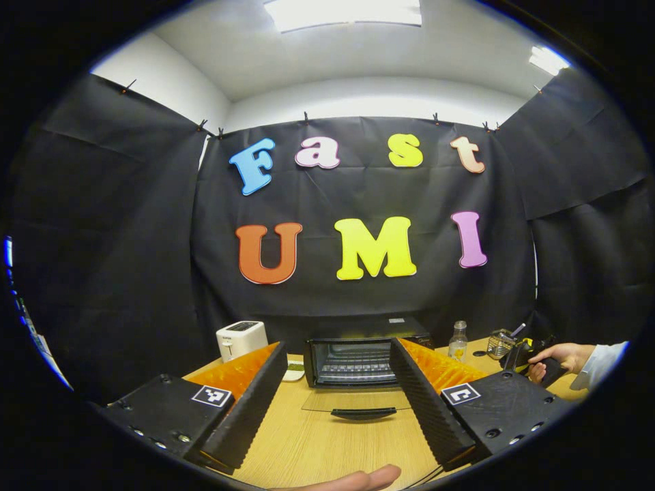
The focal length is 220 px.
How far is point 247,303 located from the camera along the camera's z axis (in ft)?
2.88

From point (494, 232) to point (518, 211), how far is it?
23.6 cm

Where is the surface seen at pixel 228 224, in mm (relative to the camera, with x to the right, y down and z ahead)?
(-467, -116, 947)

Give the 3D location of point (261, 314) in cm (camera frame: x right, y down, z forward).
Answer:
(-28.6, 33.2, 86.7)

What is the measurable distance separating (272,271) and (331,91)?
5.934 ft

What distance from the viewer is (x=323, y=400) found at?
43.5cm

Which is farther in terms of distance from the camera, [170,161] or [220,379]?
[170,161]

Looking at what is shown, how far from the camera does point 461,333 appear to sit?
1.624 feet

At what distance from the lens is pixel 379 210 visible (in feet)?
3.10

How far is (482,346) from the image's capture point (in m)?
0.60

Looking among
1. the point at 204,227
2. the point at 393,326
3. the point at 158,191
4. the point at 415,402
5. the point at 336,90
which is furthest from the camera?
the point at 336,90

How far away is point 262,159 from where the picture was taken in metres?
1.02

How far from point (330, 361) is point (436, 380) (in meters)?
0.65

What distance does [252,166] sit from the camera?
101.2cm

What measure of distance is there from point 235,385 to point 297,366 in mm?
708

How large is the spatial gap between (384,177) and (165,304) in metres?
1.19

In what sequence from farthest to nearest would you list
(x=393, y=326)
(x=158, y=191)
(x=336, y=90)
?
(x=336, y=90) > (x=158, y=191) > (x=393, y=326)

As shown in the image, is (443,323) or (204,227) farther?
(204,227)

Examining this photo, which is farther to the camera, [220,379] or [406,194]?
[406,194]

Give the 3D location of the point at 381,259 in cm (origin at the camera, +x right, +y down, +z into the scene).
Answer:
(22.3, 6.5, 87.7)

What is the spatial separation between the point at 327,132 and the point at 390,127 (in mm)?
355

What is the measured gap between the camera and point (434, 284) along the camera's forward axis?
2.689 ft

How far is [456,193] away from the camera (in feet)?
2.86
